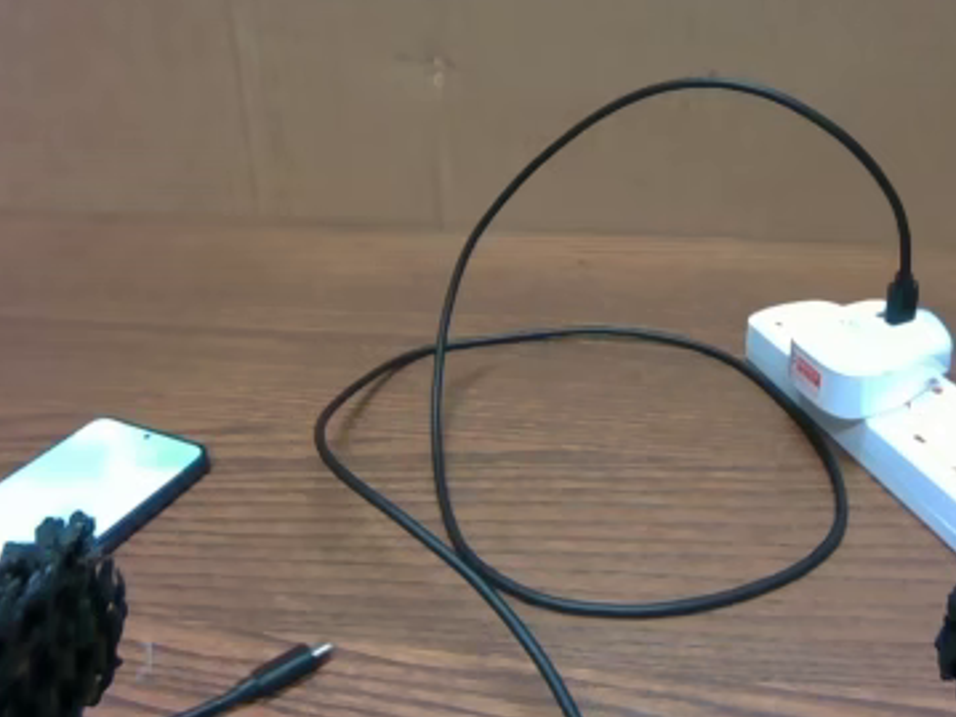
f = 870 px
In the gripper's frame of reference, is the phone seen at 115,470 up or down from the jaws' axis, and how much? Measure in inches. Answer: Down 6.9 in.
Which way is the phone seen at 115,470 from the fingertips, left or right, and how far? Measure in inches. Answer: Left 7.9 in.
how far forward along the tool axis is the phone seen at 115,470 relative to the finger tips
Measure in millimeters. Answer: Approx. 244 mm.
